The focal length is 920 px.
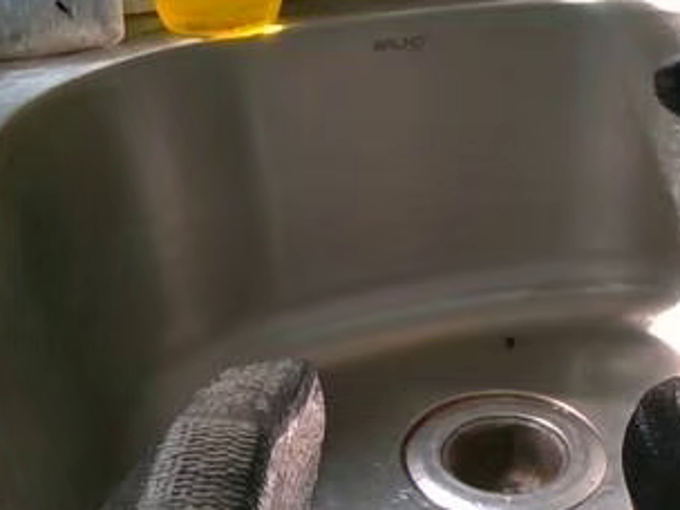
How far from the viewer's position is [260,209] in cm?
51.9

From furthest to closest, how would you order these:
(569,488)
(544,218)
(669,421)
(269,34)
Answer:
(544,218) → (269,34) → (569,488) → (669,421)

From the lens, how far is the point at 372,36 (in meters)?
0.518

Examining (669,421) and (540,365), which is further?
(540,365)

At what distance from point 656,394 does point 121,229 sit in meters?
0.378

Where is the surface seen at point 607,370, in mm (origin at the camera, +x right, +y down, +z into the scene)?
(158, 68, 528)

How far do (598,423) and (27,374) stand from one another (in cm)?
30.7

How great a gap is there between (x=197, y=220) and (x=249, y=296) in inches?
2.29

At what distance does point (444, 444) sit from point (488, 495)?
47 millimetres

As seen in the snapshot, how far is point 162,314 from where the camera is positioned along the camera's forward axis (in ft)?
1.556

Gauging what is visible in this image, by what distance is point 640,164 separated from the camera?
54.8cm

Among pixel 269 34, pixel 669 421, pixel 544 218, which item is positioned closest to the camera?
pixel 669 421

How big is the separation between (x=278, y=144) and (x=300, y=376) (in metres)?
0.427

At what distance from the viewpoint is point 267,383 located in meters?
0.090

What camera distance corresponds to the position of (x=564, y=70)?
1.761 ft

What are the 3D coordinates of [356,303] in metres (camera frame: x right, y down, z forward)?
(0.010, 0.030, 0.557)

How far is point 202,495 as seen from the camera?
70 millimetres

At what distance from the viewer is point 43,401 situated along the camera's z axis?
32.2 cm

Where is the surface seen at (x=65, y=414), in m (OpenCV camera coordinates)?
(-0.102, 0.060, 0.347)

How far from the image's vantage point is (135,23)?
1.691 ft

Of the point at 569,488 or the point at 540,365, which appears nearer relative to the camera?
the point at 569,488

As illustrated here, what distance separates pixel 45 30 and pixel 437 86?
0.210 metres

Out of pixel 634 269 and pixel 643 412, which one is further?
pixel 634 269
